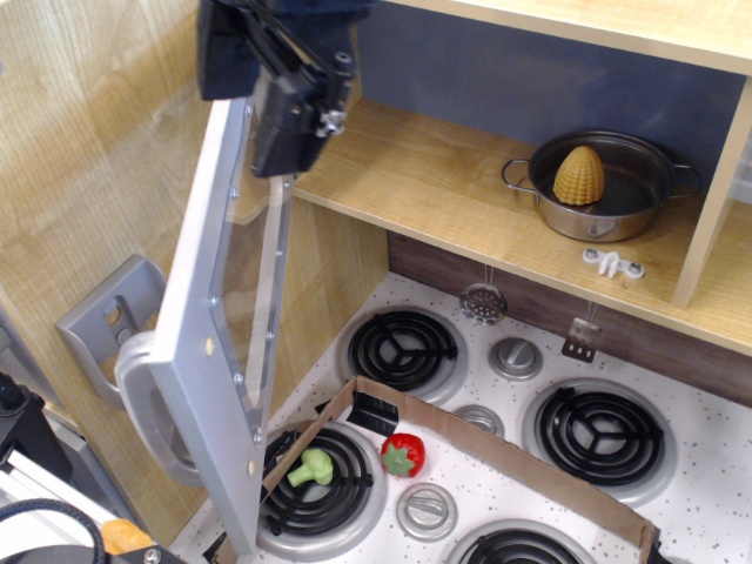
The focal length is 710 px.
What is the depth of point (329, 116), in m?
0.265
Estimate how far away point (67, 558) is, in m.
0.274
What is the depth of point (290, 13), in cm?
26.6
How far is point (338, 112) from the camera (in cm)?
26.6
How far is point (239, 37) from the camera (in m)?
0.300
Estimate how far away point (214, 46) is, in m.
0.307
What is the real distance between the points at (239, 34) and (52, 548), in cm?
21.9
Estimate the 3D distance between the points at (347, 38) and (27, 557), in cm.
23.3
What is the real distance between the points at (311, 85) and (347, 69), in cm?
1.8
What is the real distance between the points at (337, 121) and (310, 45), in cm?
2.9
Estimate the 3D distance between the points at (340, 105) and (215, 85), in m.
0.083
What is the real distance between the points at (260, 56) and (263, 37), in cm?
0.8
